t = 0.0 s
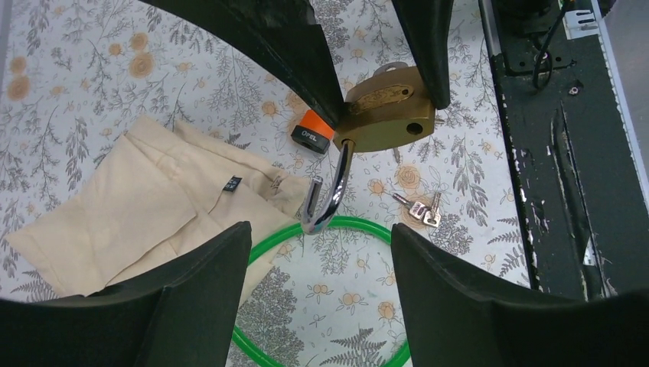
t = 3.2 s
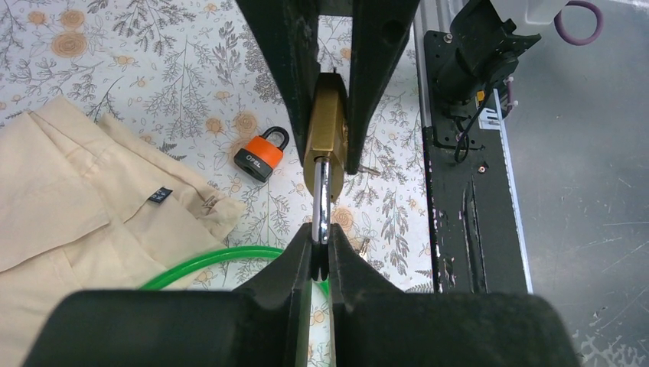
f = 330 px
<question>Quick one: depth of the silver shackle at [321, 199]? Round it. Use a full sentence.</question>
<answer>Measured from the camera, the silver shackle at [321, 199] is 13 cm away.</answer>
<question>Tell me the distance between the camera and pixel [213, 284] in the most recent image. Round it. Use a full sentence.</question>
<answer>Relative to the camera, pixel [213, 284] in the most recent image sits at a depth of 35 cm.</answer>
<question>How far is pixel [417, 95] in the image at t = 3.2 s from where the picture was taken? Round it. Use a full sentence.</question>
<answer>From where the picture was taken, pixel [417, 95] in the image at t = 3.2 s is about 48 cm away.</answer>
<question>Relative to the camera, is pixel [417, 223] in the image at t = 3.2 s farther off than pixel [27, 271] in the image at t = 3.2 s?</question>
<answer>yes</answer>
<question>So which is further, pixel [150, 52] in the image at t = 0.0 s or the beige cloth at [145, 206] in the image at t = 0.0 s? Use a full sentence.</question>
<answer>Between pixel [150, 52] in the image at t = 0.0 s and the beige cloth at [145, 206] in the image at t = 0.0 s, the more distant from the lens is pixel [150, 52] in the image at t = 0.0 s.</answer>
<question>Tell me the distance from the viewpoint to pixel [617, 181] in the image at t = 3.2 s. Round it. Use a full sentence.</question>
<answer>Pixel [617, 181] in the image at t = 3.2 s is at a depth of 50 cm.</answer>
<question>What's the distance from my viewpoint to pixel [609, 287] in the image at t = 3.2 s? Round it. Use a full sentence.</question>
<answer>From where the picture was taken, pixel [609, 287] in the image at t = 3.2 s is about 44 cm away.</answer>
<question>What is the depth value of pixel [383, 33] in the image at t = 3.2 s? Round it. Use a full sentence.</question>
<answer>The camera sees pixel [383, 33] in the image at t = 3.2 s at a depth of 11 cm.</answer>
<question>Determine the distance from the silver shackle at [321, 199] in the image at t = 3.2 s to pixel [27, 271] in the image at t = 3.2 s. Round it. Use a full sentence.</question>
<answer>As the crow flies, the silver shackle at [321, 199] in the image at t = 3.2 s to pixel [27, 271] in the image at t = 3.2 s is 29 cm.</answer>
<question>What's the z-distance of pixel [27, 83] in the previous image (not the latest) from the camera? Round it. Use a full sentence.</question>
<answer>The camera depth at pixel [27, 83] in the previous image (not the latest) is 49 cm.</answer>
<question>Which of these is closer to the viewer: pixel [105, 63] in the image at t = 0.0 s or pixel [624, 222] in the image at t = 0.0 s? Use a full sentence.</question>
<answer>Looking at pixel [105, 63] in the image at t = 0.0 s and pixel [624, 222] in the image at t = 0.0 s, what sits nearer the lens is pixel [624, 222] in the image at t = 0.0 s.</answer>
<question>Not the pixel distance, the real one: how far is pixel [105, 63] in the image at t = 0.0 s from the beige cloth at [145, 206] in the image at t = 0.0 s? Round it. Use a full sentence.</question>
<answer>The segment joining pixel [105, 63] in the image at t = 0.0 s and the beige cloth at [145, 206] in the image at t = 0.0 s has a length of 26 cm.</answer>
